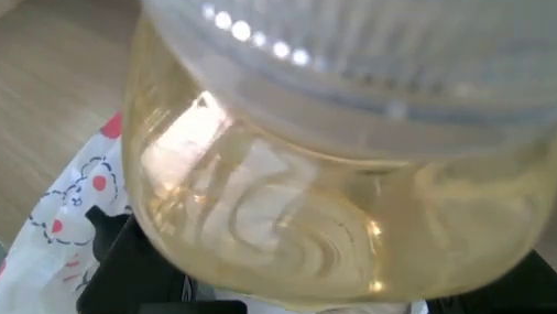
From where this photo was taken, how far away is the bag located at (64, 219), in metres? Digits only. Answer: 0.238
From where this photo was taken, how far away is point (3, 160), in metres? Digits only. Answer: 0.398
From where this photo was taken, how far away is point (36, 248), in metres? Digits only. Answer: 0.224
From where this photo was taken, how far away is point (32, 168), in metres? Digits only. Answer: 0.389
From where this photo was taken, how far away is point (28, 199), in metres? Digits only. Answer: 0.366
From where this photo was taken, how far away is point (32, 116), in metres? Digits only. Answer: 0.432
